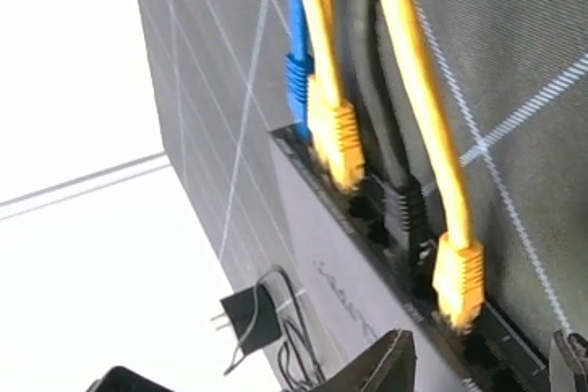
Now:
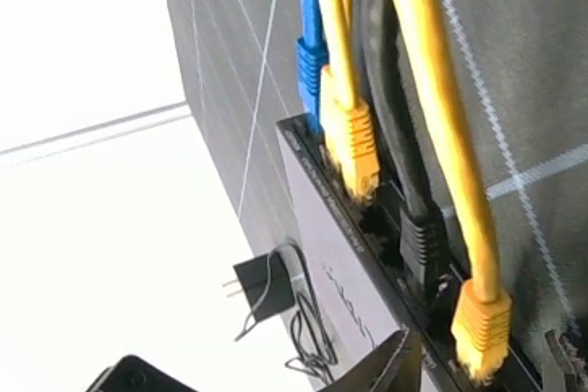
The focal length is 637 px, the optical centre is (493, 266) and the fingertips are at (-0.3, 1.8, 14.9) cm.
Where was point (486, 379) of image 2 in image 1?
[466, 328]
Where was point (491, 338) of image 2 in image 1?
[468, 281]
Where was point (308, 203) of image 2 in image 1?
[300, 201]
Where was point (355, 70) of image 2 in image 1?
[340, 73]
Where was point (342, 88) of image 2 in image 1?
[328, 90]
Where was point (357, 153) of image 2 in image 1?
[344, 146]
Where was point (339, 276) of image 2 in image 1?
[330, 267]
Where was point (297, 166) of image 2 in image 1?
[289, 168]
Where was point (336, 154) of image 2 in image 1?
[323, 153]
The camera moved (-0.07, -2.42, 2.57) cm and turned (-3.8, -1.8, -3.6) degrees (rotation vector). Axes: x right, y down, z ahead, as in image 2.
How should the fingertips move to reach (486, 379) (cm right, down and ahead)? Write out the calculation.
In image 1: (466, 328)
Lens distortion: small
With the camera's turn undone = (466, 328) rotated by (3.8, 1.8, 3.6) degrees = (484, 284)
Disparity in y = 284 - 379 = -95 px
Pixels from centre = 284 - 266 = 18 px
Depth = (focal length * move down - pixels from centre * move ahead) / disparity = (637 * (-2.42) - 18 * 2.57) / (-95) = (-1541.54 - 46.26) / (-95) = -1587.8 / (-95) = 16.7 cm
Right of the camera = (x - centre x) * depth / focal length = (486 - 493) * 16.7 / 637 = -0.2 cm
Down from the camera = (y - centre y) * depth / focal length = (379 - 266) * 16.7 / 637 = 3.0 cm
Offset = (right, down, depth) - fingertips = (-0.2, 3.0, 16.7) - (-0.3, 1.8, 14.9) = (0.1, 1.2, 1.8) cm
Between the fingers? no
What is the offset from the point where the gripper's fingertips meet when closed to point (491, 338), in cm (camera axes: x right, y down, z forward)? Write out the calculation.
In image 1: (468, 281)
Lens distortion: small
With the camera's turn undone = (468, 281) rotated by (3.8, 1.8, 3.6) degrees = (488, 238)
Disparity in y = 238 - 338 = -100 px
Pixels from centre = 238 - 266 = -28 px
Depth = (focal length * move down - pixels from centre * move ahead) / disparity = (637 * (-2.42) - (-28) * 2.57) / (-100) = (-1541.54 - (-71.96)) / (-100) = -1469.58 / (-100) = 14.7 cm
Right of the camera = (x - centre x) * depth / focal length = (491 - 493) * 14.7 / 637 = 0.0 cm
Down from the camera = (y - centre y) * depth / focal length = (338 - 266) * 14.7 / 637 = 1.7 cm
Offset = (right, down, depth) - fingertips = (0.0, 1.7, 14.7) - (-0.3, 1.8, 14.9) = (0.3, -0.1, -0.2) cm
Between the fingers? yes
